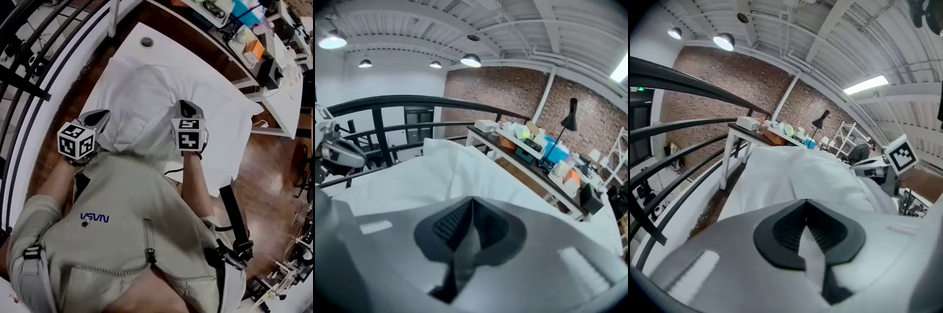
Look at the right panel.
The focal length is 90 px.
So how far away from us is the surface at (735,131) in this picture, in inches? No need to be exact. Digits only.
29
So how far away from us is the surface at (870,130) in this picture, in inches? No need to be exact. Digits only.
112
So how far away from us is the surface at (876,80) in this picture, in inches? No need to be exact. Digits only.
31
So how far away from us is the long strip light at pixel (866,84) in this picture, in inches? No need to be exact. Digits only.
41
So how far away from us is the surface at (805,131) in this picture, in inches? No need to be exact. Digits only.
114
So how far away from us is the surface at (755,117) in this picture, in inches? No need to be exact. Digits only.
106
